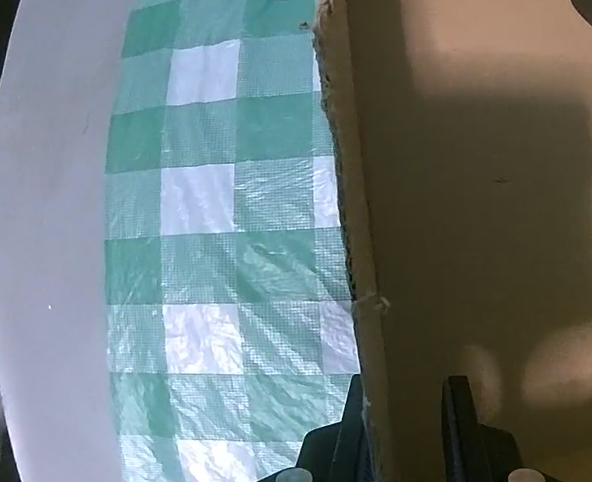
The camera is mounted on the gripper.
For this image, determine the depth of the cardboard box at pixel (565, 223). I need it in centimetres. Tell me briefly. The camera sees the cardboard box at pixel (565, 223) at a depth of 17.6 centimetres.
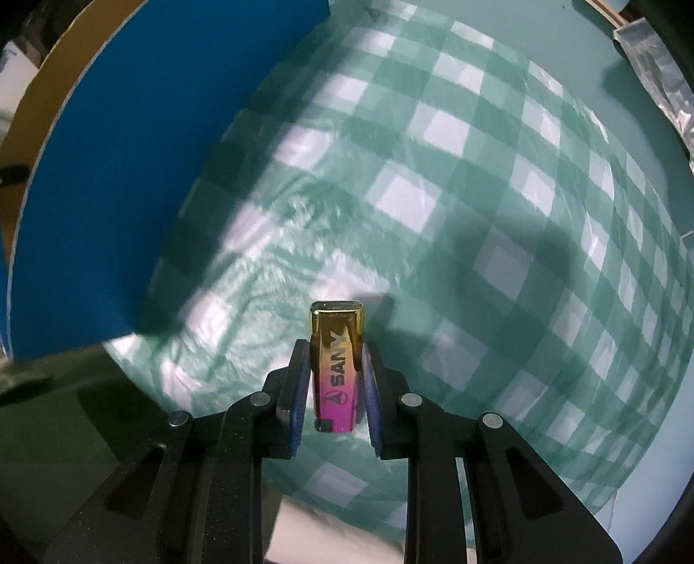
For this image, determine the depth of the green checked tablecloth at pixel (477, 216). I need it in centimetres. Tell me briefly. The camera sees the green checked tablecloth at pixel (477, 216) at a depth of 13.4 centimetres.
